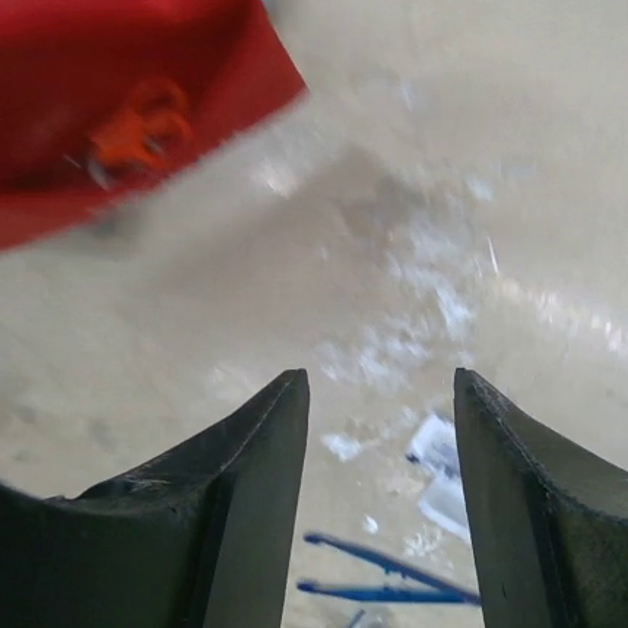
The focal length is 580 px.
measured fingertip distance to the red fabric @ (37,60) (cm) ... 14.8
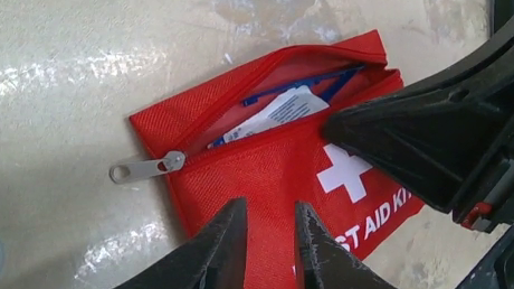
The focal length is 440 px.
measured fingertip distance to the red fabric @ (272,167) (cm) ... 6.6
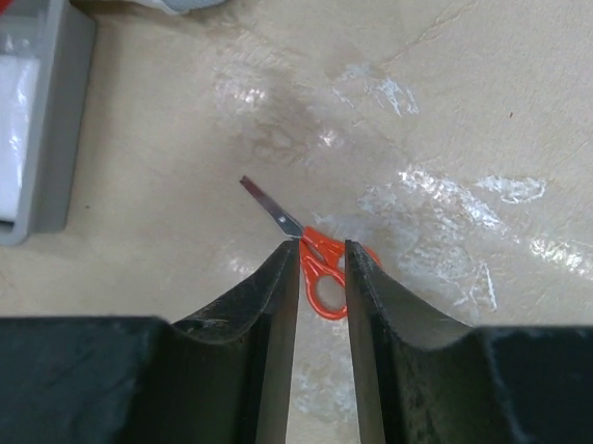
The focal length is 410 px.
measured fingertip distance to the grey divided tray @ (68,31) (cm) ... 19.1
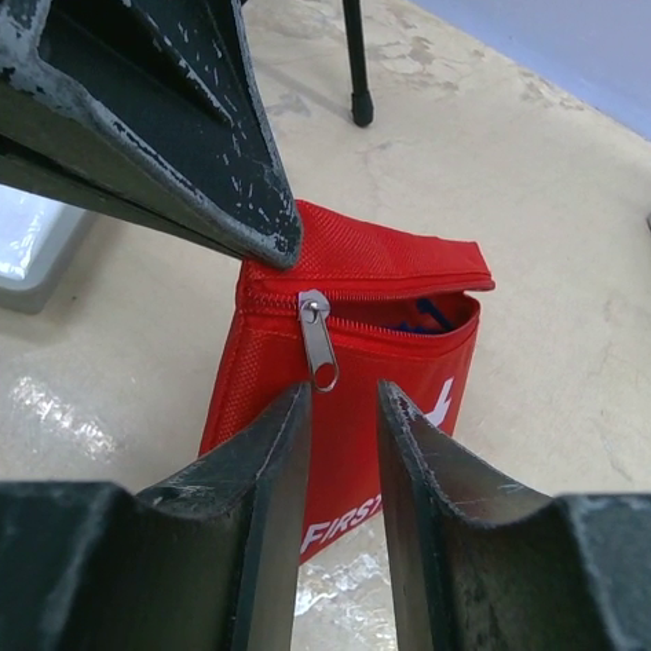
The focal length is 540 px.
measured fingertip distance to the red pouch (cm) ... 3.0
